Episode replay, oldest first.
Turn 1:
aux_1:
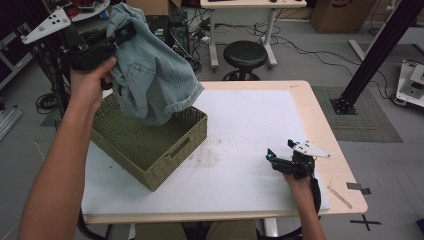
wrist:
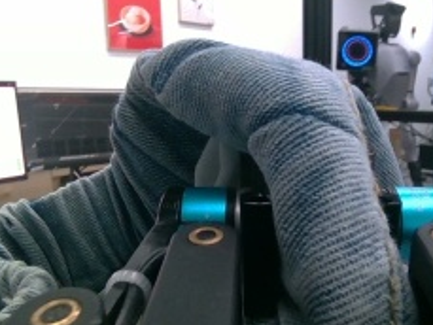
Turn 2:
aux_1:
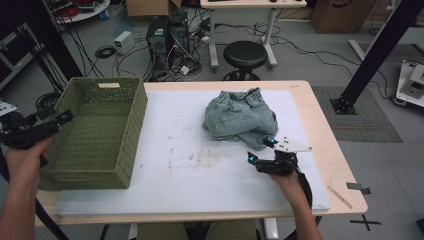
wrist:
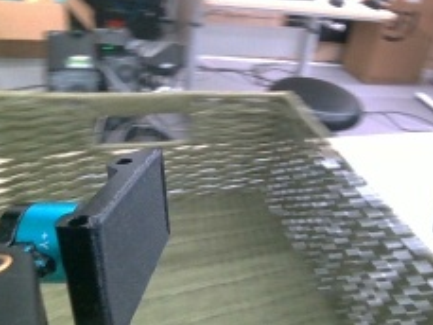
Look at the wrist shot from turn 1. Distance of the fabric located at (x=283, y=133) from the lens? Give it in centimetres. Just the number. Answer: 7.9
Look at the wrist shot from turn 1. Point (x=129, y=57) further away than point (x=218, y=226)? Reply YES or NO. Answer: YES
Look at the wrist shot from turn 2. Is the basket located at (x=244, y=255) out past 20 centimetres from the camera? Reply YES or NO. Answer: YES
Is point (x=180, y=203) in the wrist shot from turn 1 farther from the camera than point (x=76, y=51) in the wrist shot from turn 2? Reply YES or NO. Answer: NO
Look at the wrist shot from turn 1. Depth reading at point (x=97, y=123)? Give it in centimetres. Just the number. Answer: 177.1
